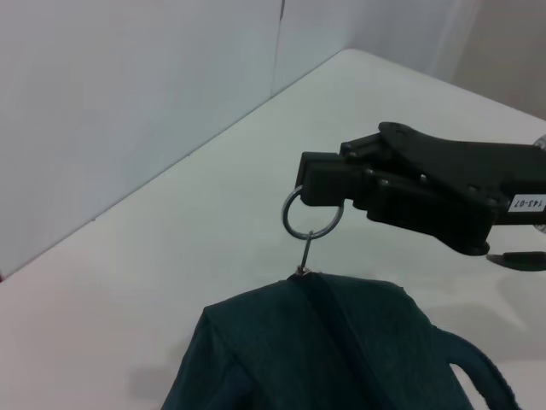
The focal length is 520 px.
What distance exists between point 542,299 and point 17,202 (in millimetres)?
452

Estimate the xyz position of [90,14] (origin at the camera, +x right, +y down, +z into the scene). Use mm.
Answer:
(-120, -131, 357)

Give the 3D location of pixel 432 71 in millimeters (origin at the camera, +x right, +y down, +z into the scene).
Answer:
(397, -327, 1258)

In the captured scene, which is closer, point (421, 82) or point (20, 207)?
point (20, 207)

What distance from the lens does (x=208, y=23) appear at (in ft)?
1.533

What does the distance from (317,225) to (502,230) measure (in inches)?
7.70

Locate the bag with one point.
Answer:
[323,360]

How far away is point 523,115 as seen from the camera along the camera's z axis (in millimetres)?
704

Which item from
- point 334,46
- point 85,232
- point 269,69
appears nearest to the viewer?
point 85,232

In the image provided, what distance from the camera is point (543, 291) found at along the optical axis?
0.485m

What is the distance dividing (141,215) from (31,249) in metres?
0.098

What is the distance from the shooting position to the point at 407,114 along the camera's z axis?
26.27 inches

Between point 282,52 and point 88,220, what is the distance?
0.299 meters

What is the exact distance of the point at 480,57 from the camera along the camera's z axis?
133.7 cm

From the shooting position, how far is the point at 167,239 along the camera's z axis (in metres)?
0.469

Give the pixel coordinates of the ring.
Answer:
(313, 213)

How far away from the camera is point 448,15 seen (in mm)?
1114

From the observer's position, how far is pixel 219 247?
1.546ft
